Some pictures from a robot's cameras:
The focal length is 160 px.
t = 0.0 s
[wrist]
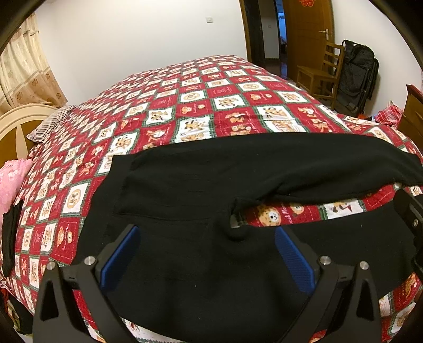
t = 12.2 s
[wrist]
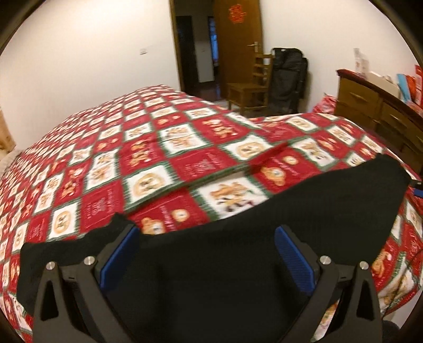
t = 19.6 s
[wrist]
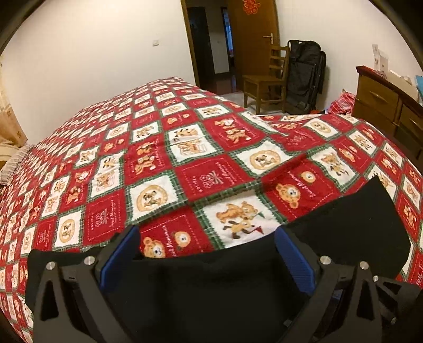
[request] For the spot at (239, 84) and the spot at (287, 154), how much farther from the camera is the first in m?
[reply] 2.146 m
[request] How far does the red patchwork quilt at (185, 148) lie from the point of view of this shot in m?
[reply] 0.304 m
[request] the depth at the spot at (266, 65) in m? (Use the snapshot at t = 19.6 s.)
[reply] 1.551 m
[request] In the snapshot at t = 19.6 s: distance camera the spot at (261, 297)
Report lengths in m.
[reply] 0.110 m
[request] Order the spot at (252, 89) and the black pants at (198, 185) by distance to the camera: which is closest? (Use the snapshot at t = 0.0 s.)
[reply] the black pants at (198, 185)
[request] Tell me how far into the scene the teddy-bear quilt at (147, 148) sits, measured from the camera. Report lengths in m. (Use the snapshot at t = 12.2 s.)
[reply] 0.325 m
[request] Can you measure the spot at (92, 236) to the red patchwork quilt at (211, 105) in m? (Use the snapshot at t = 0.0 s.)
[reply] 0.388 m
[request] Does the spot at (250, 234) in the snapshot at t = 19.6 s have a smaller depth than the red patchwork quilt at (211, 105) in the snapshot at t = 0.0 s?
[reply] yes
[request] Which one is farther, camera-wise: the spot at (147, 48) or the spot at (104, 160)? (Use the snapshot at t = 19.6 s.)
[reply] the spot at (147, 48)
